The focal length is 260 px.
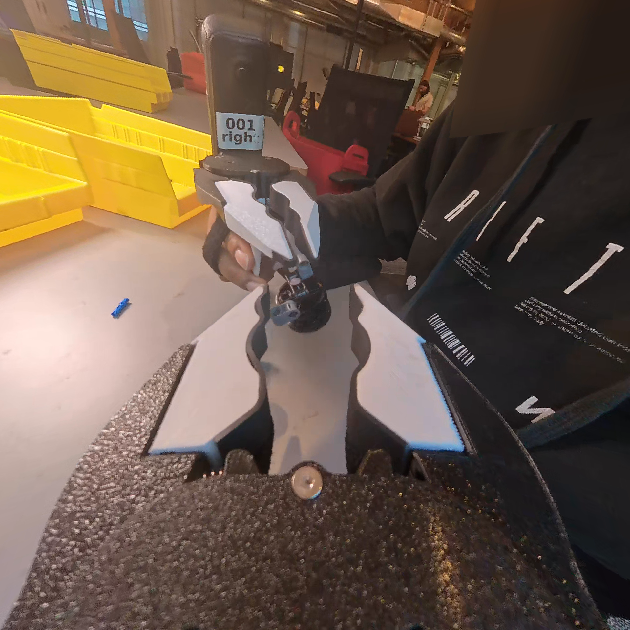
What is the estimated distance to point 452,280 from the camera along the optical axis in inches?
9.12

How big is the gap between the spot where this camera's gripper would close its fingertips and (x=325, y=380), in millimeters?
122

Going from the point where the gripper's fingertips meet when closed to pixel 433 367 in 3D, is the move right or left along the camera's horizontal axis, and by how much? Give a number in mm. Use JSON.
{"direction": "right", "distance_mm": 38}

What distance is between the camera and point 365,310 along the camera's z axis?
0.367ft

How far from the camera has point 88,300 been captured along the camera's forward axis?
25.9cm

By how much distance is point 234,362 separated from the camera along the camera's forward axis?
0.09 meters

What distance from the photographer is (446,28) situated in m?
4.67

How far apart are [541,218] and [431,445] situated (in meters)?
0.20

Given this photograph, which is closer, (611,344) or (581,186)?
(611,344)

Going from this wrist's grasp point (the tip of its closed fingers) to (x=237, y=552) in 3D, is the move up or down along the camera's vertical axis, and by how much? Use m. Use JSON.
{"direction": "down", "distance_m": 0.053}

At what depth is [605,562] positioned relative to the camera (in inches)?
5.67

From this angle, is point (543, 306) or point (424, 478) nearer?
point (424, 478)

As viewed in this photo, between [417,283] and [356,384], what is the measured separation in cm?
21.4

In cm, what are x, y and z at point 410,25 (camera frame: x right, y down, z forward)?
(166.2, -505.5, 460.9)

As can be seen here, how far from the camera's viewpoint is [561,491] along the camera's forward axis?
14.7 cm

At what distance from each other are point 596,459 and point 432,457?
149 mm

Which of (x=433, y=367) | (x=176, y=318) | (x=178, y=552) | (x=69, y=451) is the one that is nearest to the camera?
(x=178, y=552)

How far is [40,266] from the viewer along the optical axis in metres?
0.28

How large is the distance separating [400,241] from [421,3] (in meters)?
6.94

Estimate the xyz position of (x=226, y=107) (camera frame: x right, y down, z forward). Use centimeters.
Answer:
(-6.9, -16.2, 20.7)

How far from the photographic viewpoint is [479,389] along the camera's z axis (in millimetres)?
187

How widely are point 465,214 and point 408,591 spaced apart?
0.28 m

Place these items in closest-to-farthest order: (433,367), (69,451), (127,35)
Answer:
(433,367) < (69,451) < (127,35)

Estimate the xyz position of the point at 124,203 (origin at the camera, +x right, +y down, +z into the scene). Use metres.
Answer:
(-0.276, -0.162, 0.383)

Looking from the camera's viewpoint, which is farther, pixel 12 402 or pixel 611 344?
pixel 12 402

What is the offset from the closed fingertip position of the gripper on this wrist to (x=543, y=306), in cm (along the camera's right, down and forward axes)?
(14.4, 0.9, 1.4)

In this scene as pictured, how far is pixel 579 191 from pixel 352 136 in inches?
49.61
